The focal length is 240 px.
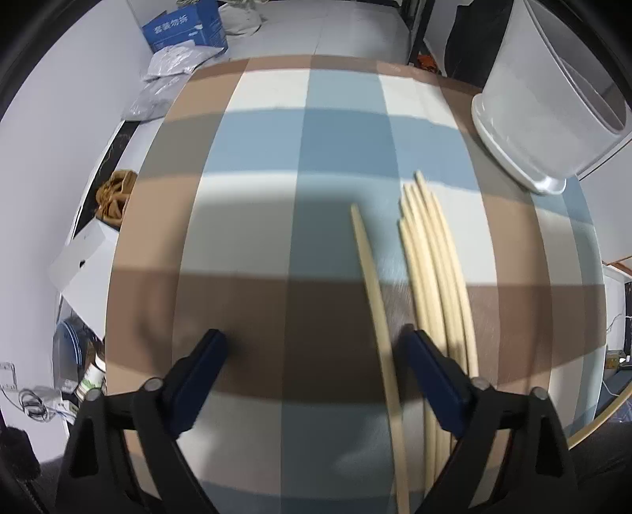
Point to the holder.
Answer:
(544, 99)

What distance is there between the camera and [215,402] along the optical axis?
104 millimetres

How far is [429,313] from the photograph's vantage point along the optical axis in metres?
0.115

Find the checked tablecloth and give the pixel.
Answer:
[252,189]

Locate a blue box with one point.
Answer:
(185,28)

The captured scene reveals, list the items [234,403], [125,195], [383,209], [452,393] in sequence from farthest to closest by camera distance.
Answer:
[125,195], [383,209], [234,403], [452,393]

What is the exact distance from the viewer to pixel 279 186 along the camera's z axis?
0.133 m

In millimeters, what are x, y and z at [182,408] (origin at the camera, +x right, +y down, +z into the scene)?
(-46, 48, 66)

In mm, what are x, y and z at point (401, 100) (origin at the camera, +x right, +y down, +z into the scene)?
(70, -138, 153)

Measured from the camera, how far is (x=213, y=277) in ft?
0.393

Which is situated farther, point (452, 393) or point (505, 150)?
point (505, 150)

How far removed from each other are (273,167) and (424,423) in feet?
0.552

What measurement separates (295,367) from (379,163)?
0.411ft

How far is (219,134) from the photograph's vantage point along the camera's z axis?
5.61 inches

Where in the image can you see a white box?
(87, 257)

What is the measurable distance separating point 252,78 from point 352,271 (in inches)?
7.36

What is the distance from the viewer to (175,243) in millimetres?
124

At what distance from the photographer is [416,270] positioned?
0.395 feet

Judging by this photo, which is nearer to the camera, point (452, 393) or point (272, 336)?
point (452, 393)

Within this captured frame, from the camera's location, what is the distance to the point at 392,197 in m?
0.131

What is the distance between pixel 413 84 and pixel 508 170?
112mm
